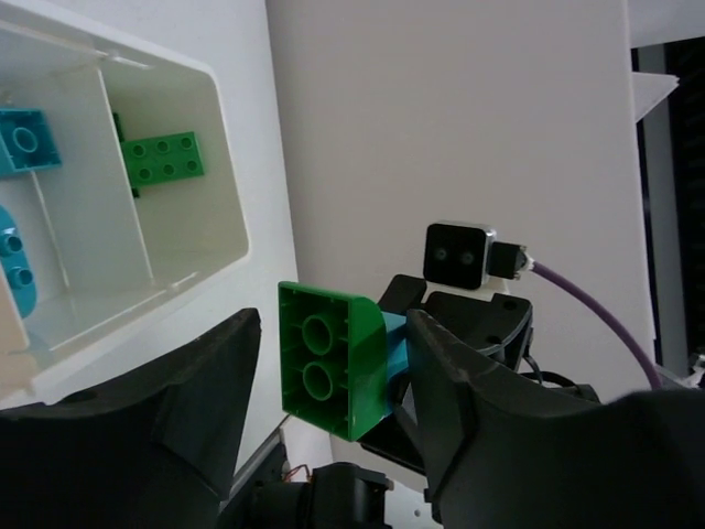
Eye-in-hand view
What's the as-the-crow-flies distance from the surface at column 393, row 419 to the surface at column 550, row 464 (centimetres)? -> Looks like 17.2 centimetres.
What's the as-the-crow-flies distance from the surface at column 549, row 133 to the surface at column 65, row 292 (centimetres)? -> Looks like 64.9 centimetres.
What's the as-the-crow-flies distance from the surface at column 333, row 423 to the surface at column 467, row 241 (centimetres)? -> Looks like 17.6 centimetres.
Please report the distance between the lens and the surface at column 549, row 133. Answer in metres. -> 0.649 metres from the camera.
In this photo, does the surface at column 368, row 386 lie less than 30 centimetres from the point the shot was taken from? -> yep
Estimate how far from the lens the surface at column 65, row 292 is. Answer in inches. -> Roughly 10.6 inches from the viewpoint.
